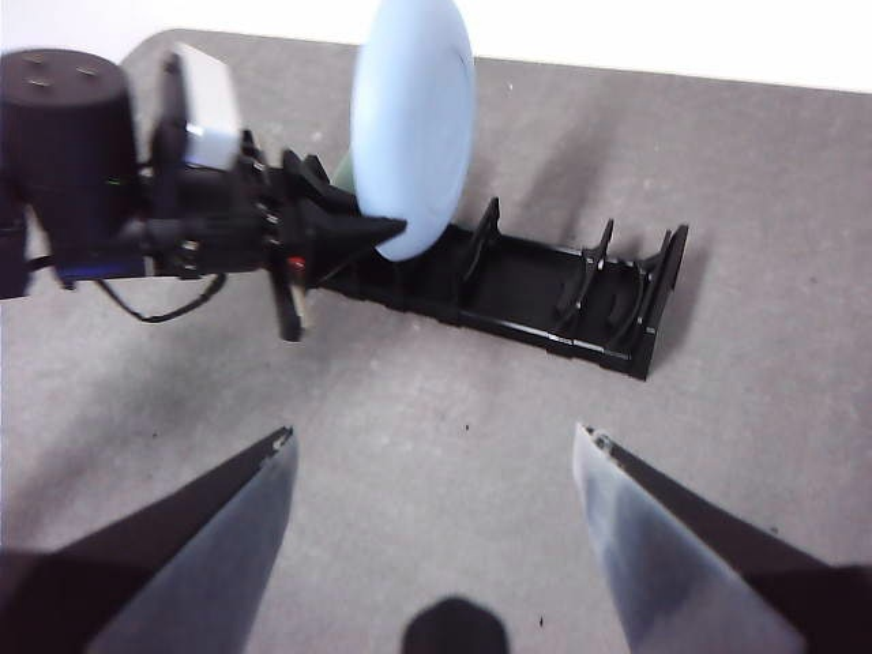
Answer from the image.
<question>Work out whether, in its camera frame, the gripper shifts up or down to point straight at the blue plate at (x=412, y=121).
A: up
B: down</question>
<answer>A</answer>
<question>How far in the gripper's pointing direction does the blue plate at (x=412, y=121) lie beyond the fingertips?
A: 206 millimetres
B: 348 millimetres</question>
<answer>B</answer>
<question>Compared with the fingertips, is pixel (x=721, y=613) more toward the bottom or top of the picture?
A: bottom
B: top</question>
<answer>A</answer>
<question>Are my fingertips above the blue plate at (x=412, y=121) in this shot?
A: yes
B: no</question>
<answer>B</answer>
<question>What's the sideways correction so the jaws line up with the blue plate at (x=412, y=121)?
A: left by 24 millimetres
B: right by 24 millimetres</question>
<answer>A</answer>
